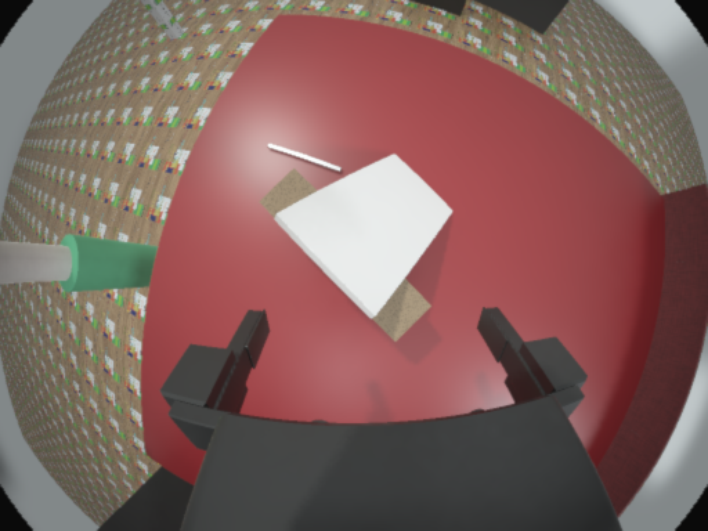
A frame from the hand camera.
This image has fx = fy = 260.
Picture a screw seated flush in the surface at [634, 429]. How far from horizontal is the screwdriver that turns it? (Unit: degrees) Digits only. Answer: 0
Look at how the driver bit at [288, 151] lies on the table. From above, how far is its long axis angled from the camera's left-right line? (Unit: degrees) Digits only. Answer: 23
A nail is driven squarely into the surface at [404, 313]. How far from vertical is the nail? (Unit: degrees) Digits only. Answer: 0
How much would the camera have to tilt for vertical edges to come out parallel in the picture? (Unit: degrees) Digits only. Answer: 89
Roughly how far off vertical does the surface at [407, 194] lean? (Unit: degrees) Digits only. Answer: 51
